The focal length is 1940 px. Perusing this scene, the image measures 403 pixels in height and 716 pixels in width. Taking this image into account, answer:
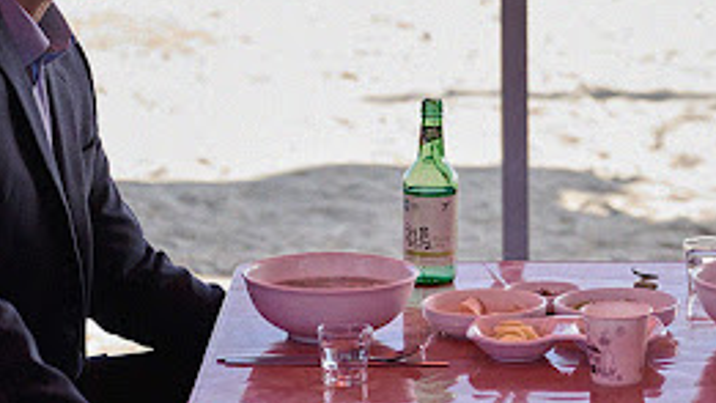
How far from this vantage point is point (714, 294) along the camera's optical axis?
7.19 ft

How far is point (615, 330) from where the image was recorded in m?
2.03

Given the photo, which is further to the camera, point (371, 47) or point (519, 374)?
point (371, 47)

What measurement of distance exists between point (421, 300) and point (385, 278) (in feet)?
0.61

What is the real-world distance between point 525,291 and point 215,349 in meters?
0.40

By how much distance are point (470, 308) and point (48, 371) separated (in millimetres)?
503

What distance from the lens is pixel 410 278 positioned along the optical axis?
2.28m

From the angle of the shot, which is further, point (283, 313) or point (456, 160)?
point (456, 160)

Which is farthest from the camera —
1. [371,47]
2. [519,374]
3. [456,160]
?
[371,47]

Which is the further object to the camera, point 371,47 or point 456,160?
point 371,47

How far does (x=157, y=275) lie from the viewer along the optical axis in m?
2.69

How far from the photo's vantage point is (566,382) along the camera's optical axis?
6.79ft

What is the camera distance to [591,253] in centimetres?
678

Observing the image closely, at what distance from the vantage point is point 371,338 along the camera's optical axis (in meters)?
2.25

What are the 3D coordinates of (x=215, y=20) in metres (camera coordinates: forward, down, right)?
(11.74, -1.09, -0.85)

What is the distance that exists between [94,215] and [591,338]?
2.87ft

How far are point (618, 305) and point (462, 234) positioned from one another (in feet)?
17.4

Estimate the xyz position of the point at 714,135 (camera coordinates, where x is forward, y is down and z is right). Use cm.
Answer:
(876, -30, 162)

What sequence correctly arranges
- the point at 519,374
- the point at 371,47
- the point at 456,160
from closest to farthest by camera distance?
the point at 519,374 < the point at 456,160 < the point at 371,47

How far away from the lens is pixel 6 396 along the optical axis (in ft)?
6.81

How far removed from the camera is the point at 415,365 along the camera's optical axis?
214cm

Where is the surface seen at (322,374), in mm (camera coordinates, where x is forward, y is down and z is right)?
(2119, 186, -38)

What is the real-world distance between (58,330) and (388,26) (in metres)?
9.35
